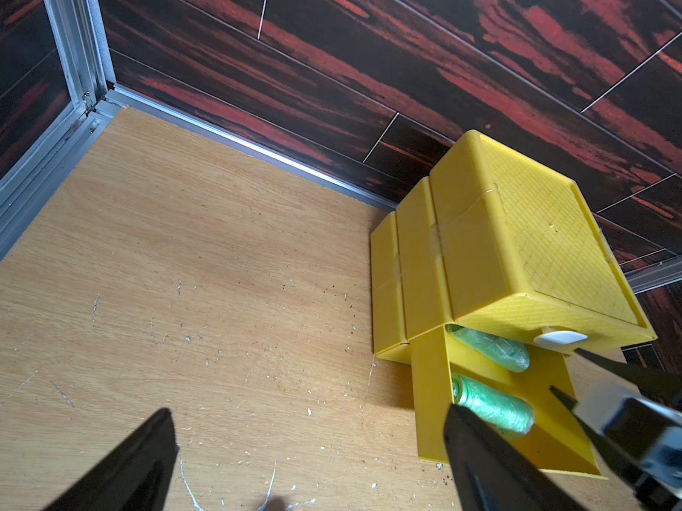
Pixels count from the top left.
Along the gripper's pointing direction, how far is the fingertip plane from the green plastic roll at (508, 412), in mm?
145
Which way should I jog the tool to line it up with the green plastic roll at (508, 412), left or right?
right
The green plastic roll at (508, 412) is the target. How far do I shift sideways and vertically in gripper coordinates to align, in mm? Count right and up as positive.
[218, -192]
